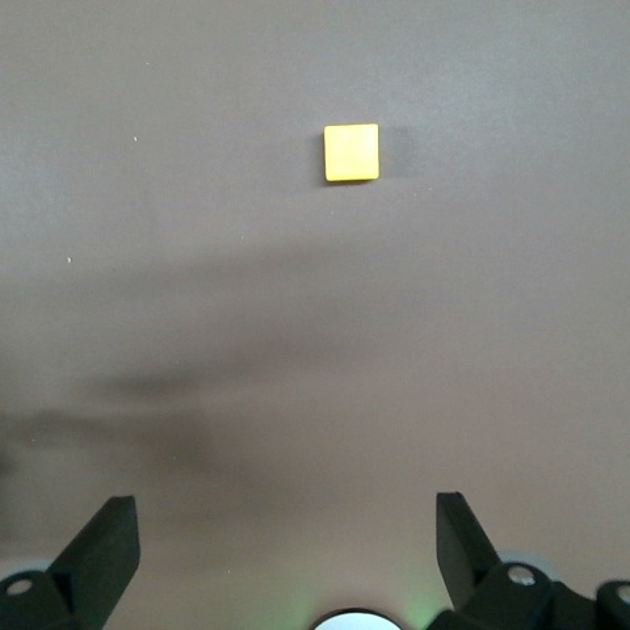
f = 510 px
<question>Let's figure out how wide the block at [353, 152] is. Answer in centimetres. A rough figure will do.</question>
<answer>5 cm</answer>
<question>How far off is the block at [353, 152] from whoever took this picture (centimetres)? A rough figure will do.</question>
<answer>49 cm</answer>
